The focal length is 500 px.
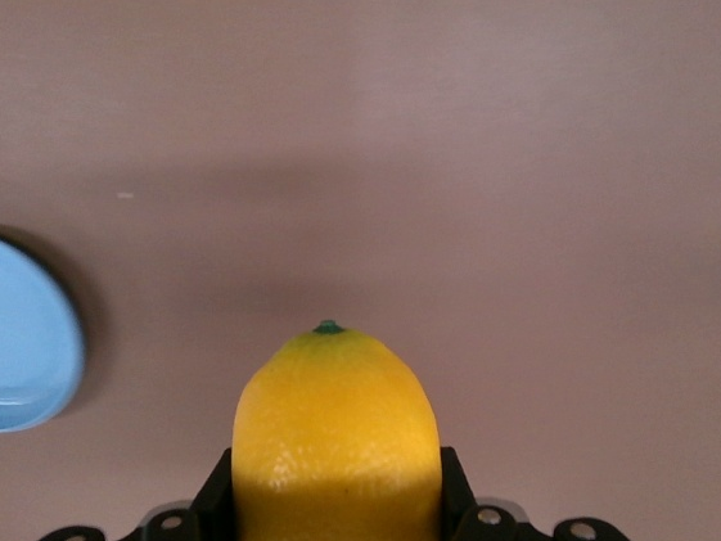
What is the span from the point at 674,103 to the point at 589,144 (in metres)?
0.07

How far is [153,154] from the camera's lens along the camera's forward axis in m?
0.42

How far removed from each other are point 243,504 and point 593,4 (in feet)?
1.33

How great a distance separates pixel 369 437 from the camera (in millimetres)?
117

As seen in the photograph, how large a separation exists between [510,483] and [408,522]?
42.7 cm

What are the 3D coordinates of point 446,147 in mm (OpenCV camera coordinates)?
(69, -99, 401)

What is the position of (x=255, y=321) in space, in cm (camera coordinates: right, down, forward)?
(-9.5, 4.7, 45.3)

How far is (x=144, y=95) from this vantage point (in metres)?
0.40

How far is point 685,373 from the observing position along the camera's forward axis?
446 millimetres

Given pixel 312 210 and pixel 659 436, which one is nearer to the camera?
pixel 312 210

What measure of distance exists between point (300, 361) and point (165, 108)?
0.34 m

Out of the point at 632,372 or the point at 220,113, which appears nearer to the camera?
the point at 220,113

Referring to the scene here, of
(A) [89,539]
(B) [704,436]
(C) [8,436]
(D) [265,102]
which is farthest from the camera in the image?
(C) [8,436]

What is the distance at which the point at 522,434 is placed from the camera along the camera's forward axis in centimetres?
47.3

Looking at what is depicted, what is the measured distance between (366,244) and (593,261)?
0.639ft

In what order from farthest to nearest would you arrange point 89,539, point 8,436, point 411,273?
1. point 8,436
2. point 411,273
3. point 89,539

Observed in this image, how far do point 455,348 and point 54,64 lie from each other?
0.41 m

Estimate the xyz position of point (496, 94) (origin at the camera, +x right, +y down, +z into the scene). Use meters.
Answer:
(0.106, -0.137, 0.389)

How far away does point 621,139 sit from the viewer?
393 mm

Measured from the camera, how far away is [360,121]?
400 millimetres

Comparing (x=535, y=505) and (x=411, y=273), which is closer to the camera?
(x=411, y=273)

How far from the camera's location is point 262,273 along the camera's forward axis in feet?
1.44

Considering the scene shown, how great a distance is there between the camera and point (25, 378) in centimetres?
46.8
